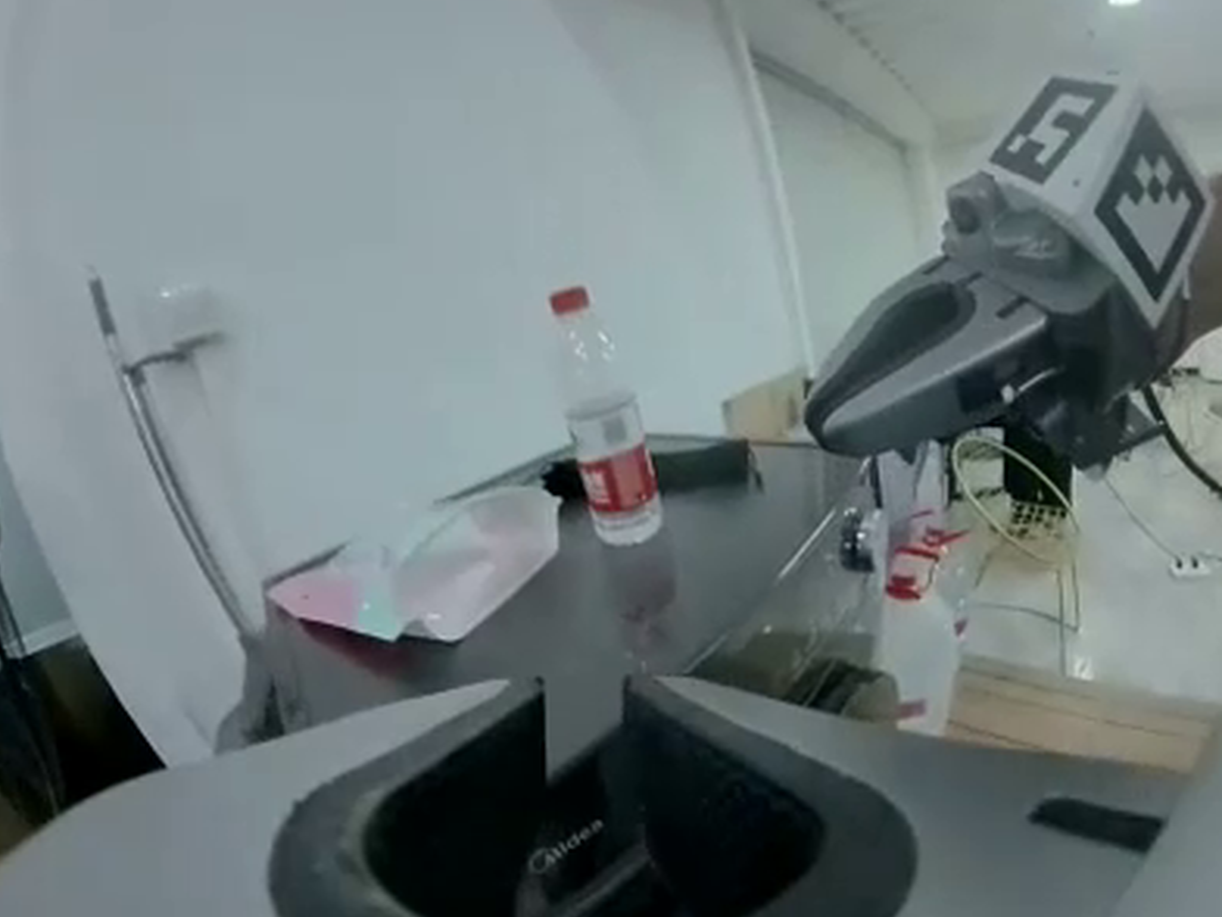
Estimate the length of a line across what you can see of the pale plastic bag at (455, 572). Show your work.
True size ≈ 22.4 cm
Edge pixels: (321, 623), (557, 534)
Size in pixels = √((557 − 321)² + (623 − 534)²) = 252 px
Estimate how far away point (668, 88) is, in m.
1.299
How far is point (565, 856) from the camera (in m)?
0.205
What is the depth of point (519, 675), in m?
0.281
